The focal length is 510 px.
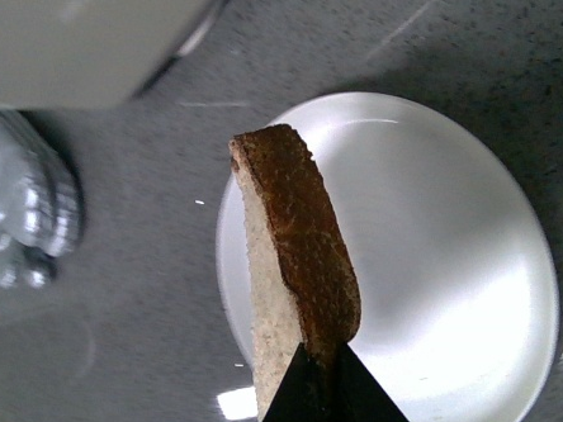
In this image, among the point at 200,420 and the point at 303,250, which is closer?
the point at 303,250

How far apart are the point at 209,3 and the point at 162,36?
0.03m

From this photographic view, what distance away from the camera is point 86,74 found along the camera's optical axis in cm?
29.7

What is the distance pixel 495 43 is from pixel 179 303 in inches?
10.70

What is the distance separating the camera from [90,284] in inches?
18.31

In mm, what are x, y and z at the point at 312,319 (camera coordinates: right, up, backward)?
(6, -20, -91)

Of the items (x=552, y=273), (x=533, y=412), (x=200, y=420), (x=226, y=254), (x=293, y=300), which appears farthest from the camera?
(x=200, y=420)

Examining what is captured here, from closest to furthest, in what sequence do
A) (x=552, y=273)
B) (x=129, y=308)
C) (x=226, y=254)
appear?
(x=552, y=273), (x=226, y=254), (x=129, y=308)

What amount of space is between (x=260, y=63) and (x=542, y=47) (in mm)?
148

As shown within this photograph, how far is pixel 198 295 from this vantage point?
361 mm

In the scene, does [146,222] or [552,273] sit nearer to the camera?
[552,273]

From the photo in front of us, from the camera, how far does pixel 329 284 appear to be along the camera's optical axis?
9.6 cm

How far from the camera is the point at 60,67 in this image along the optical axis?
0.911ft

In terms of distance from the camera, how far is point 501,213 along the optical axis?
0.703ft

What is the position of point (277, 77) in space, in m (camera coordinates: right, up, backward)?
(-0.003, 0.074, -0.287)

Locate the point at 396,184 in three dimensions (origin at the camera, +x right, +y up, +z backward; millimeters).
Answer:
(55, 12, -245)

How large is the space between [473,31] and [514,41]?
0.057 ft

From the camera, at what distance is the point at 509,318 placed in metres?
0.21

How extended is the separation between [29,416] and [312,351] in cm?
68.3

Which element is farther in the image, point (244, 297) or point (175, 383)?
point (175, 383)

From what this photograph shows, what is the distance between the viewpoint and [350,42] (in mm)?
253

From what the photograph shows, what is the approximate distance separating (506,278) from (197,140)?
21.0 centimetres

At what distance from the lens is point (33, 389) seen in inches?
23.87
